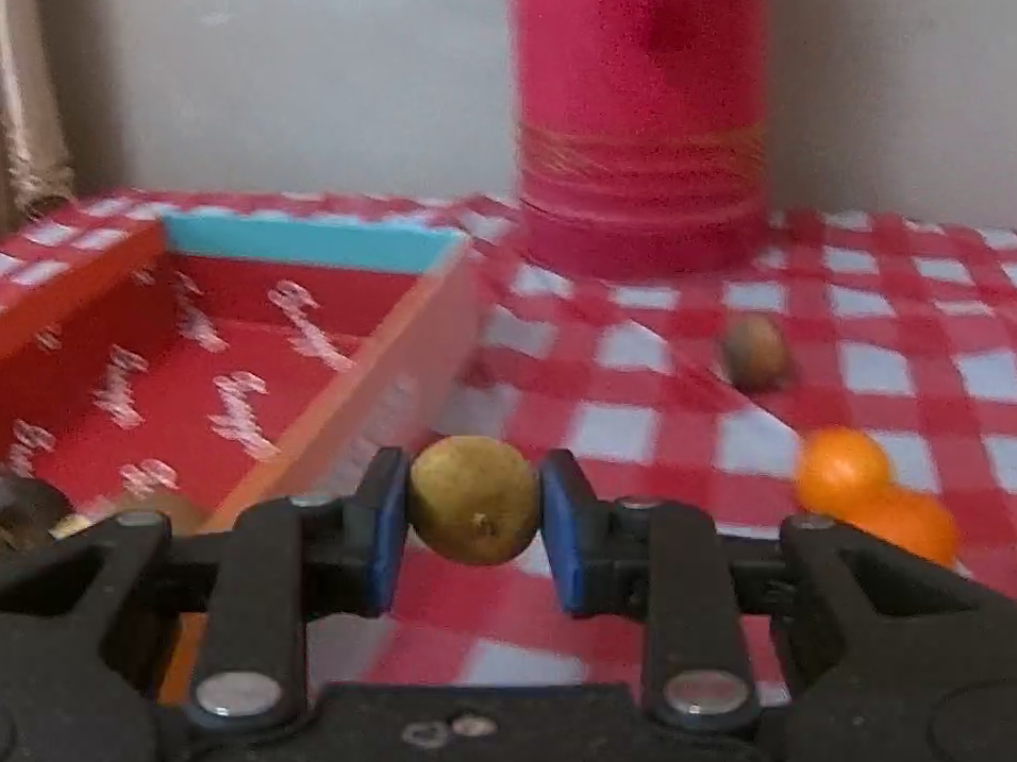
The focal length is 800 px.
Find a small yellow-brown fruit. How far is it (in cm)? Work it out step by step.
Pixel: (474, 506)
Edge pixels: (474, 436), (474, 564)
Size in the image = 564 - 436 = 128 px
True size ≈ 2.0 cm
Depth = focal length * true size / size in the image = 800 * 2.0 / 128 = 12.5 cm
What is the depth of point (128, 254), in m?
0.358
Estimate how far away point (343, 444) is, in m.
0.226
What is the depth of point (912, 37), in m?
0.446
